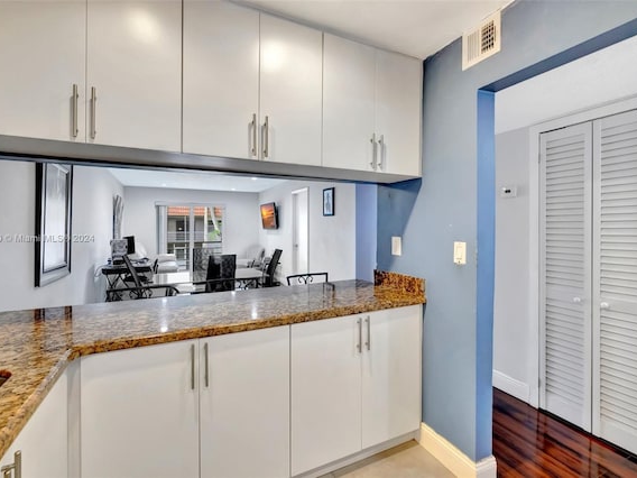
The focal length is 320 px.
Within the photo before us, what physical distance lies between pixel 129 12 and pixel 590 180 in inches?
107

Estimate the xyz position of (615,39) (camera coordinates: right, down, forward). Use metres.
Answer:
(1.12, -0.75, 1.25)

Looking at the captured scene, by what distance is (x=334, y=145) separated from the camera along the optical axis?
171 cm

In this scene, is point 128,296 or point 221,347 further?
point 128,296

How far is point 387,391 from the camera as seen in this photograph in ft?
6.00

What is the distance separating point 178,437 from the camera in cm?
127

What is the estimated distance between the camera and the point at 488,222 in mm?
1724

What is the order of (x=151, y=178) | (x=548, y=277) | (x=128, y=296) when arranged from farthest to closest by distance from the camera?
(x=151, y=178) > (x=128, y=296) > (x=548, y=277)

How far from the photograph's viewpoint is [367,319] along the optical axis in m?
1.73

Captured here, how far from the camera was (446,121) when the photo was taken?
1.86 metres

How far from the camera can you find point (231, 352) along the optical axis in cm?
136

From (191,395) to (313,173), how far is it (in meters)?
1.28

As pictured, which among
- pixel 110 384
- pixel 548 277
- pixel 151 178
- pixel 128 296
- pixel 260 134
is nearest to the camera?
pixel 110 384

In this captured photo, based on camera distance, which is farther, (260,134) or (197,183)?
(197,183)

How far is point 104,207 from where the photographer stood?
206 inches

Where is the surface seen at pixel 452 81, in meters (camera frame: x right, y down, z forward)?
(0.75, -0.88, 1.83)

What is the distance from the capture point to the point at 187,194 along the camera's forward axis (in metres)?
8.51

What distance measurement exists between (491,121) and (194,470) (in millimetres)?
2174

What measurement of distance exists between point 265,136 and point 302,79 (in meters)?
0.36

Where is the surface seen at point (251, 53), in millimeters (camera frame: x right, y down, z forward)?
(-310, -857, 1482)

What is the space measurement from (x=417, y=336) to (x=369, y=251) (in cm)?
182

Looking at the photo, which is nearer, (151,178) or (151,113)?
(151,113)

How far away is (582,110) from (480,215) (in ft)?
4.10
